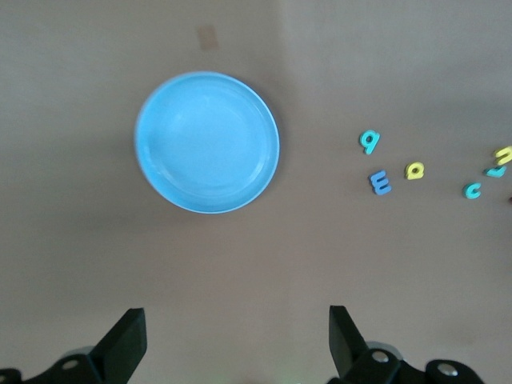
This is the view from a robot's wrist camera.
**I'm trying to aim at the blue plate at <206, 143> — tell me the sideways and up/down shift. (Unit: centimeters) Count left and up as positive.**
+6.5, +11.2

**Robot, how far forward along the tool axis is the blue plate at <206, 143> from your fingertips? (Unit: centimeters)**
29.6

